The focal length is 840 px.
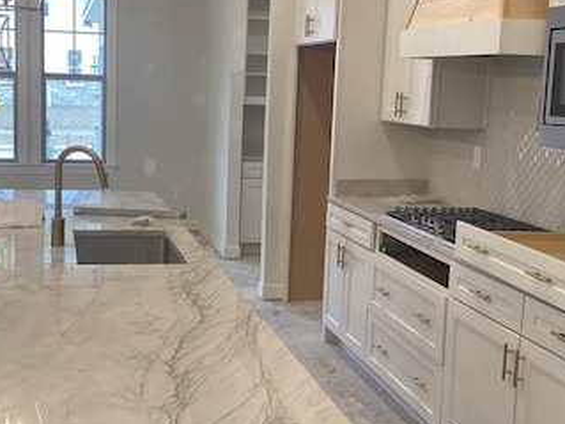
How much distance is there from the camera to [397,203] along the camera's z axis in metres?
4.46

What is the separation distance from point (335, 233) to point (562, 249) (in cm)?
172

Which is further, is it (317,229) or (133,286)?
(317,229)

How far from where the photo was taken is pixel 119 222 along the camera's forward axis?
3.36 m

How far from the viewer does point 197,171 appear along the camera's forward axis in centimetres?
820

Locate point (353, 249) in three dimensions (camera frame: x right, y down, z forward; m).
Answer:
(0.37, 0.19, 4.38)

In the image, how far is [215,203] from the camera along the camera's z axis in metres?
7.65

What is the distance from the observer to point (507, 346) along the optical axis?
2.87 m

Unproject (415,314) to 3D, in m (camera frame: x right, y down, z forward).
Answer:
(0.57, 0.44, 3.65)

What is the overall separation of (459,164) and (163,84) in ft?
13.9

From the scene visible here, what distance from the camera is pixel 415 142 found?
4811 millimetres

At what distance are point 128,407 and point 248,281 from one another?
4.88 m

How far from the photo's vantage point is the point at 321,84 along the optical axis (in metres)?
5.64

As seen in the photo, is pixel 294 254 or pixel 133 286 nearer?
pixel 133 286

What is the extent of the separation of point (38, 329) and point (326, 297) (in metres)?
3.04

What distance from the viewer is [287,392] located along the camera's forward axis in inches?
62.6

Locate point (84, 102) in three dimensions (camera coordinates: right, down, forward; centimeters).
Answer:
(-189, -105, 787)

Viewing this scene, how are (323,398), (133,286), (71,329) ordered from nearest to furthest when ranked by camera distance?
(323,398)
(71,329)
(133,286)

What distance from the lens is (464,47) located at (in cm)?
331

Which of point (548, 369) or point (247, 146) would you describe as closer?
point (548, 369)

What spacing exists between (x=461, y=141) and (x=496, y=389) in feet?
5.67

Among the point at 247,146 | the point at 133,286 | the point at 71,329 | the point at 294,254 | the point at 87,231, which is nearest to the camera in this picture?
the point at 71,329

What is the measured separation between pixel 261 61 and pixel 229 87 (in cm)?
52
